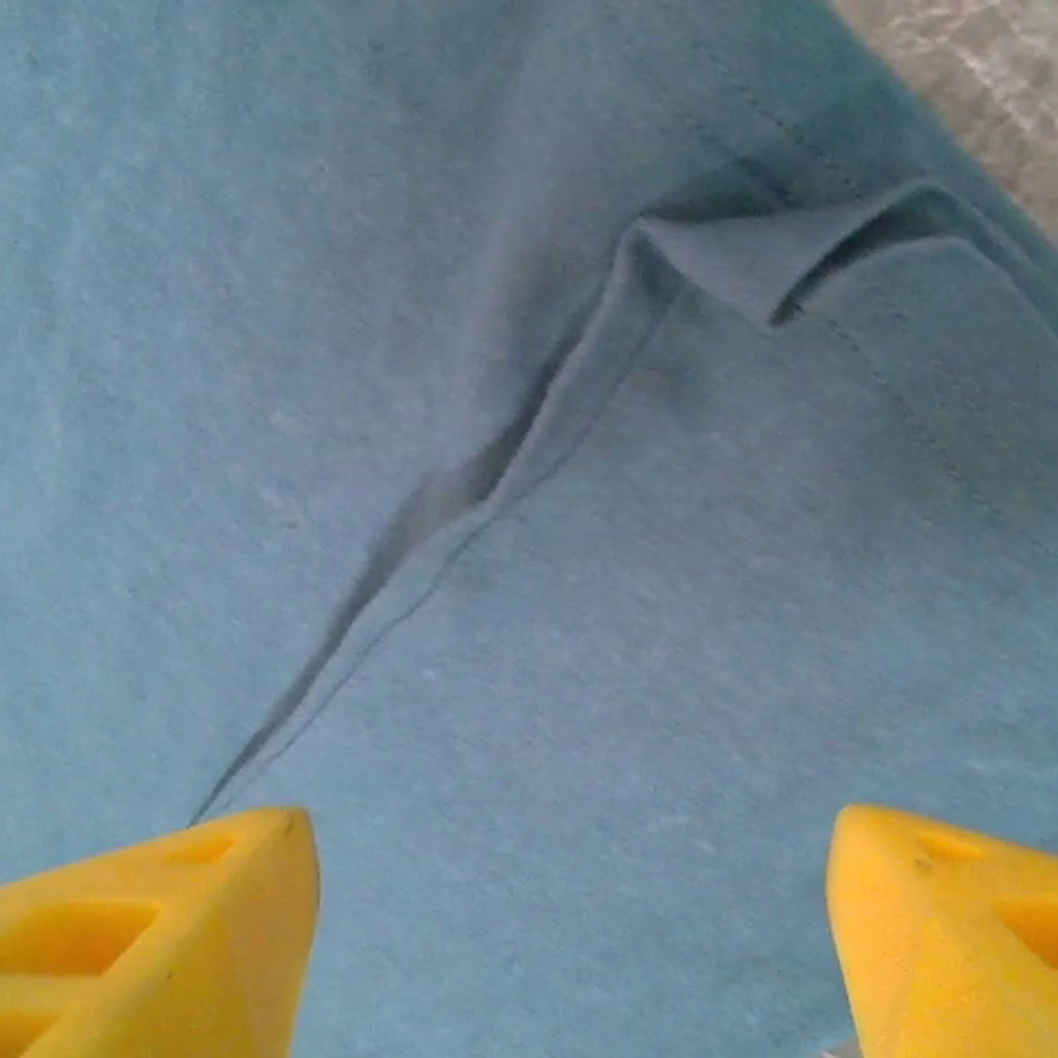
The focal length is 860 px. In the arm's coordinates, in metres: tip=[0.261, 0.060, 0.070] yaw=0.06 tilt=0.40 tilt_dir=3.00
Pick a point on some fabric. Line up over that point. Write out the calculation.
Fabric: pixel (538, 441)
Going straight down, the gripper lands at: (704, 619)
Gap right in the image ≈ -0.028 m
Gap up in the image ≈ 0.027 m
Image right, in the arm's axes = (cos(yaw), sin(yaw)) = (cos(0.06), sin(0.06)) = (0.998, 0.060)
Image up, in the arm's axes = (-sin(yaw), cos(yaw)) = (-0.060, 0.998)
Move = gap right × image right + gap up × image up = -0.028 × (0.998, 0.060) + 0.027 × (-0.060, 0.998) = (-0.030, 0.025) m
New position = tip + move = (0.261, 0.060) + (-0.030, 0.025) = (0.231, 0.085) m
Length of the move = √((-0.030)² + 0.025²) = 0.039 m
Lined up before moving (within 0.02 m)? 0.039 ≥ 0.02, so no
